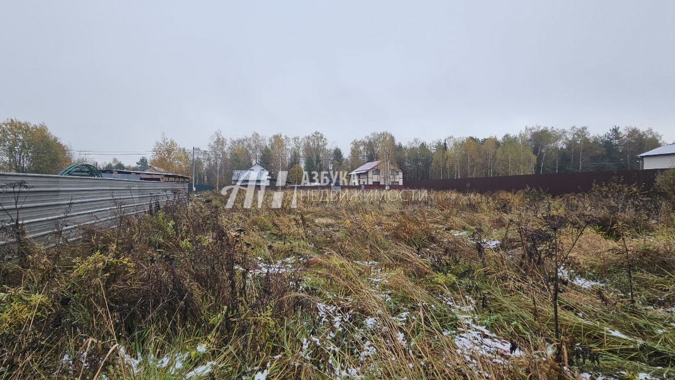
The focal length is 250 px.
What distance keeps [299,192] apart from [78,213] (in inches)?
358

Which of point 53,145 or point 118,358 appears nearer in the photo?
point 118,358

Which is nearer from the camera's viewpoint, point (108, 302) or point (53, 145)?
point (108, 302)

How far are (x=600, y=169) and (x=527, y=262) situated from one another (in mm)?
51859

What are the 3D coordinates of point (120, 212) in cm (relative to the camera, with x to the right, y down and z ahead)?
(-416, 43, 447)

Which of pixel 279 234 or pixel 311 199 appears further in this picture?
pixel 311 199

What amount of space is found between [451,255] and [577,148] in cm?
5034

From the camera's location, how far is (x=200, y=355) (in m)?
1.62

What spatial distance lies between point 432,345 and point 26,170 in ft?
129

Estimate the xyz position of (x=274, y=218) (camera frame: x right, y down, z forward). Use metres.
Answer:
(-1.62, 0.71, 6.14)

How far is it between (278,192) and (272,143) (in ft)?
115

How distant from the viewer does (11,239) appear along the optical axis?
2.53 metres

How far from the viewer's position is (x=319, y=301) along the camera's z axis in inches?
90.9

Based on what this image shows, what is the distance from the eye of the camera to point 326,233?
15.6 ft

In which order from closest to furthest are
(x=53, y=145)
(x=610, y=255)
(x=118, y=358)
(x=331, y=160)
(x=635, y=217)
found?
(x=118, y=358) < (x=610, y=255) < (x=635, y=217) < (x=53, y=145) < (x=331, y=160)

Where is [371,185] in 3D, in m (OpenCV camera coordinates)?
(4.65, -0.66, 35.46)

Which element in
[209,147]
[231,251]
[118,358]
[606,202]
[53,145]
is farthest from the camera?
[209,147]

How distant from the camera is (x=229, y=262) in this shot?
2192 millimetres

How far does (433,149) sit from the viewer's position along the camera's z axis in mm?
49711

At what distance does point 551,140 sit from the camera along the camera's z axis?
42729 millimetres

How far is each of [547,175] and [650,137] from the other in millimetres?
49137

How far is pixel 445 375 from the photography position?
1.48 metres

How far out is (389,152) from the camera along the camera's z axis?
3448cm
